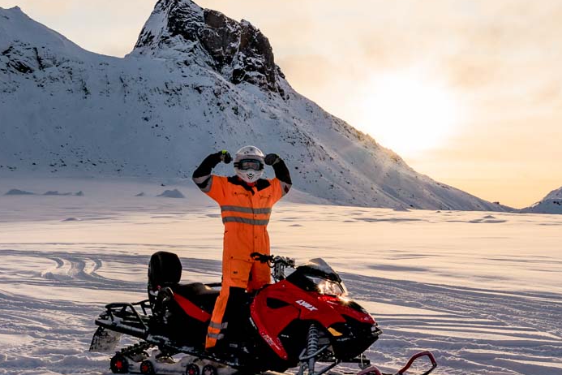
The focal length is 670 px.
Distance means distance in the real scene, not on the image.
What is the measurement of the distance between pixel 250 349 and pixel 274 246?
12.1 meters

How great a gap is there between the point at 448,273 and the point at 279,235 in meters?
10.3

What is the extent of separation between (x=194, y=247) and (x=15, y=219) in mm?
14034

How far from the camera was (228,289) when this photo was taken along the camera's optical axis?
248 inches

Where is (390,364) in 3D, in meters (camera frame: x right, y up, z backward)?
(1.08, -1.73, -6.54)

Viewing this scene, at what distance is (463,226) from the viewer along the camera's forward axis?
27059 mm

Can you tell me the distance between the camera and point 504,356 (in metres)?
6.49

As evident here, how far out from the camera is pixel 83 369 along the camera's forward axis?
22.2 feet

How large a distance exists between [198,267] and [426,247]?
6.85 m

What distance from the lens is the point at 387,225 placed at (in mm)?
27955

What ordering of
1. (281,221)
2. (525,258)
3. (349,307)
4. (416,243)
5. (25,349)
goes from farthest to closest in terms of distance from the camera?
(281,221) → (416,243) → (525,258) → (25,349) → (349,307)

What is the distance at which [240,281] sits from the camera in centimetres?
631

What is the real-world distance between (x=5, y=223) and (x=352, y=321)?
2366 centimetres

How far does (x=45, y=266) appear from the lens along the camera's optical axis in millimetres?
13992

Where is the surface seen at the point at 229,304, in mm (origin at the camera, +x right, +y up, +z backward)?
(-457, -1090, -6350)

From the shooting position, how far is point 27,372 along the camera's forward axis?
6505mm

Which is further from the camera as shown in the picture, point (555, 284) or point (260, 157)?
point (555, 284)

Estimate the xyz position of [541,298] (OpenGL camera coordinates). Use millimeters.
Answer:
(3725, -1588, -9348)

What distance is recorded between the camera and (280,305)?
235 inches

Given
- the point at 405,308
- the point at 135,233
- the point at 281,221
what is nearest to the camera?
the point at 405,308

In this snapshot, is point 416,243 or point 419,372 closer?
point 419,372

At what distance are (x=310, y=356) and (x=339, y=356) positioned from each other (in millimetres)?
247

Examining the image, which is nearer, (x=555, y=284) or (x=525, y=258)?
(x=555, y=284)
